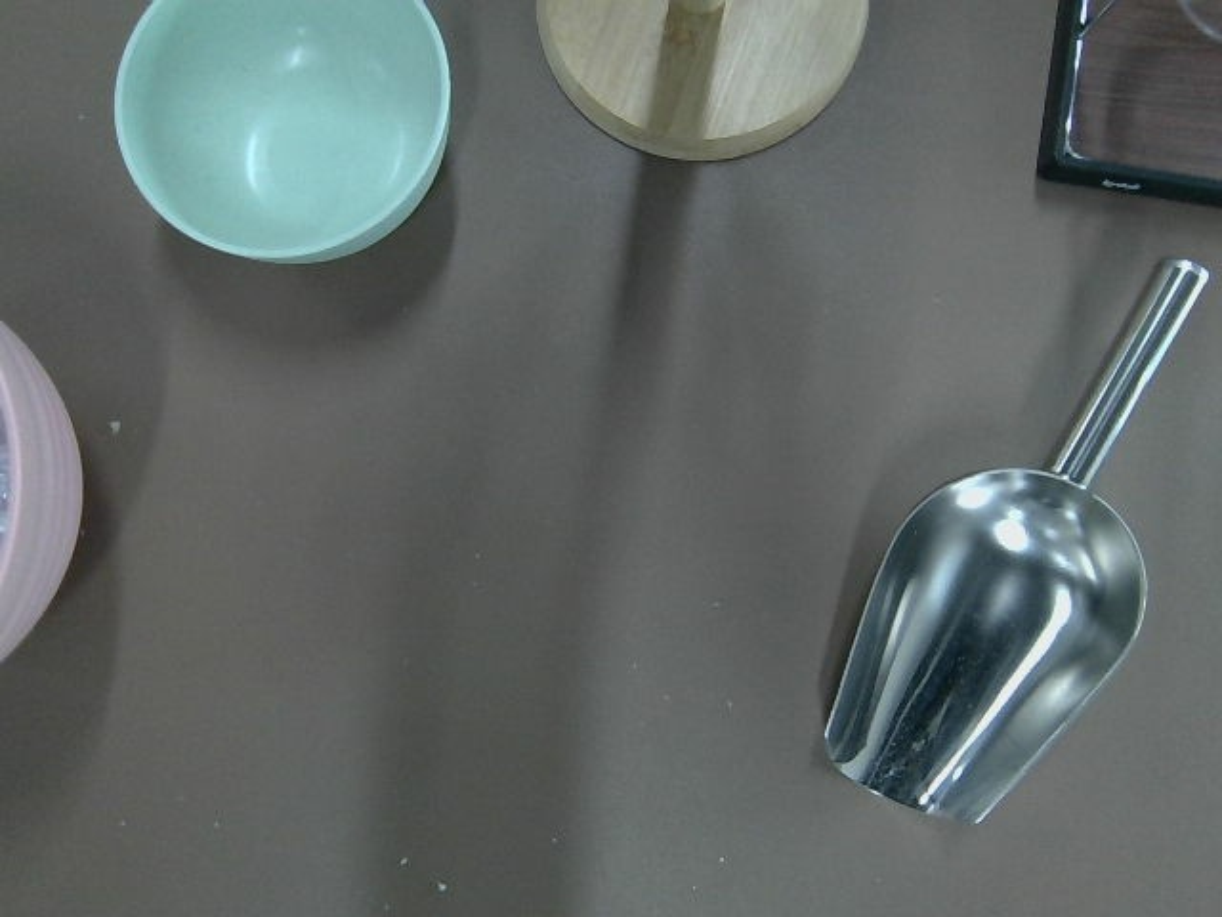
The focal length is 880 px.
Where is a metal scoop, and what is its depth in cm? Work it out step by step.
Location: (995, 650)
Edges: (965, 476), (1142, 613)
Size in pixels = √((1142 - 965)² + (613 - 476)²) = 224 px
Real size ≈ 8.8 cm
Distance = focal length × real size / size in pixels = 880 × 8.8 / 224 = 34.6 cm
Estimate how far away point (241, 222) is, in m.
0.380
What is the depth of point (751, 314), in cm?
39.4
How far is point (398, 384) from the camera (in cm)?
39.6
